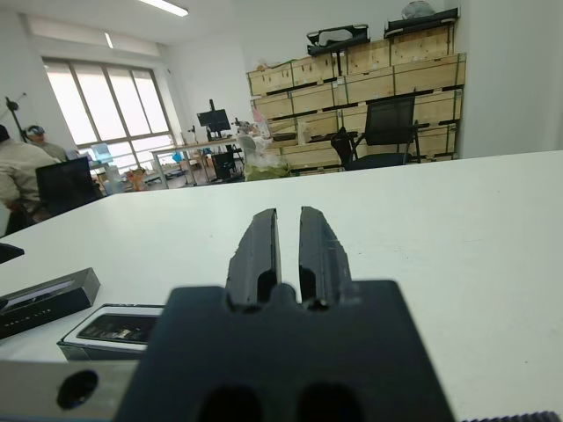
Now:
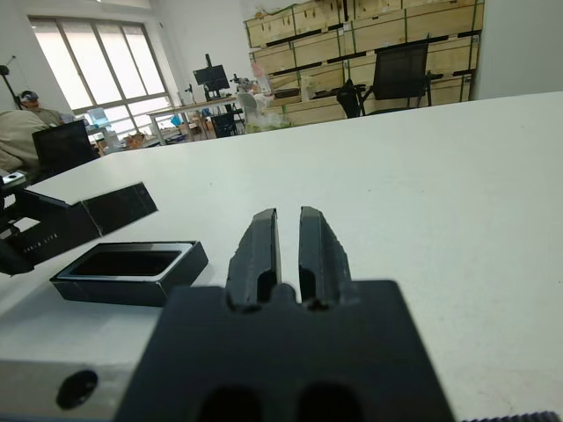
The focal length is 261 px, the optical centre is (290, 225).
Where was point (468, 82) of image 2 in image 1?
[453, 130]
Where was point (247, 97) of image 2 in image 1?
[247, 139]
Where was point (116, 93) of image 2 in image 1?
[121, 131]
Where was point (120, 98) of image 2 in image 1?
[124, 135]
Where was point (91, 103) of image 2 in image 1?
[95, 139]
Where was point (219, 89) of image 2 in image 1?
[220, 130]
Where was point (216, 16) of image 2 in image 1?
[221, 66]
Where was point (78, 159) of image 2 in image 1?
[79, 194]
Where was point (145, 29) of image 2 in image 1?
[153, 74]
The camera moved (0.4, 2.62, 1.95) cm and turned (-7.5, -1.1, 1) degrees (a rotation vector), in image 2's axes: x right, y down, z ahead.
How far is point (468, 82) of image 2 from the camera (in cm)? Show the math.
In image 1: (453, 130)
Lens distortion: small
Without the rotation = (453, 130) rotated by (7.5, 1.1, -1) degrees = (468, 84)
Shift in y = 84 − 82 = 2 px, too small to triangulate
Depth ≈ 207.5 cm
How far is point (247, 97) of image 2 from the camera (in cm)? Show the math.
In image 1: (247, 139)
Lens distortion: small
Without the rotation = (247, 139) rotated by (7.5, 1.1, -1) degrees = (248, 100)
Shift in y = 100 − 97 = 3 px, too small to triangulate
Depth ≈ 250.6 cm
